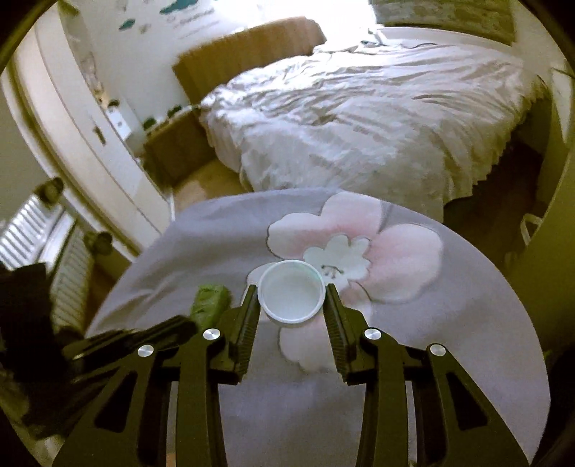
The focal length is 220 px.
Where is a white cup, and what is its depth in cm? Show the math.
Position in the image: (291, 296)
Opposite edges: (274, 262), (308, 321)
Size in the image = √((308 − 274)² + (321 − 262)²) = 68 px
Physical size ≈ 3.8 cm
Depth = focal length × physical size / size in the image = 220 × 3.8 / 68 = 12.3 cm
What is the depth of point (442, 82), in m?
0.588
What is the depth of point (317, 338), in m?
0.150
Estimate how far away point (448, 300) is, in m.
0.125
